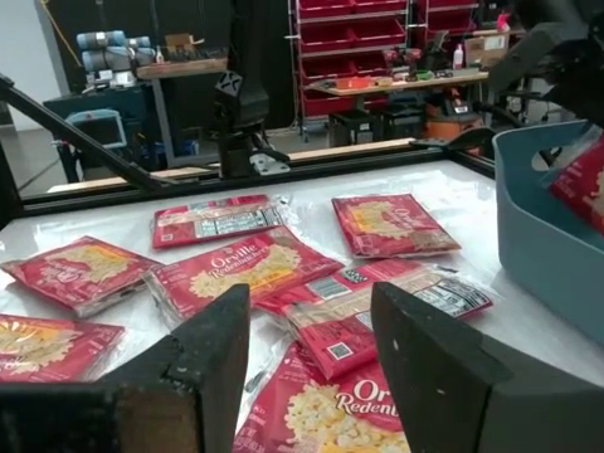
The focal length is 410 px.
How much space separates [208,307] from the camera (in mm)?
87

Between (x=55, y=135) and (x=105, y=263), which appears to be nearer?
(x=105, y=263)

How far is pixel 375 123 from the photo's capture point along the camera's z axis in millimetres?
2779

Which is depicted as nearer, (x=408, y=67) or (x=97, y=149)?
(x=97, y=149)

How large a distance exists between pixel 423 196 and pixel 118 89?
2.330m

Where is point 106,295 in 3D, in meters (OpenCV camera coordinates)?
(-0.176, 0.062, 0.351)

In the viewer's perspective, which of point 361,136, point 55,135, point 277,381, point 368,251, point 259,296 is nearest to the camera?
point 277,381

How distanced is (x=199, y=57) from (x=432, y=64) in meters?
1.737

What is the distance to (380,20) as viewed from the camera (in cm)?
382.1

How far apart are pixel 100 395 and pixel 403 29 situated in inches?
166.82

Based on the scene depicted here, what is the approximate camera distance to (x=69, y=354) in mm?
282

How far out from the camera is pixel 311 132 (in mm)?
4126

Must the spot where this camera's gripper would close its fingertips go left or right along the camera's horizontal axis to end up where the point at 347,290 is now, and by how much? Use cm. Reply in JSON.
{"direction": "right", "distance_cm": 3.5}

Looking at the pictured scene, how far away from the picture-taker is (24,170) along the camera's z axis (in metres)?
3.573

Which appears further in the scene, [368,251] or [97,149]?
[97,149]

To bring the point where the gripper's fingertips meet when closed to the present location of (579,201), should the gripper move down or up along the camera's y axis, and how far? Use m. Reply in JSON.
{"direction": "up", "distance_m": 0.040}

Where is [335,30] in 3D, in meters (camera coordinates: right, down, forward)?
(0.303, -1.825, 3.833)

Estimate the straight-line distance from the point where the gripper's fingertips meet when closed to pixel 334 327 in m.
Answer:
0.187

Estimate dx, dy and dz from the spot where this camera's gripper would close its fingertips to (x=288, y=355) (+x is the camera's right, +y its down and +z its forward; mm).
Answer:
(-11, 68, 165)

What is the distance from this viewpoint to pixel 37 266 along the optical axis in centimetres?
40.3

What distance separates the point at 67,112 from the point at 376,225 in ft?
8.023

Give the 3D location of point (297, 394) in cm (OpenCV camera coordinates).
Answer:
(-0.3, 10.1, 24.5)

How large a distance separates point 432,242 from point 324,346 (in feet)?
0.645

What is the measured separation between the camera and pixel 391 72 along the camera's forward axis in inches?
121.86

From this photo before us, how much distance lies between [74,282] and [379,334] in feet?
1.186

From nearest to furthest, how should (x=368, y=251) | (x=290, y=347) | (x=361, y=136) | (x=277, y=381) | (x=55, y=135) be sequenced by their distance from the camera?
(x=277, y=381)
(x=290, y=347)
(x=368, y=251)
(x=55, y=135)
(x=361, y=136)

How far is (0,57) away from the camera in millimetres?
3866
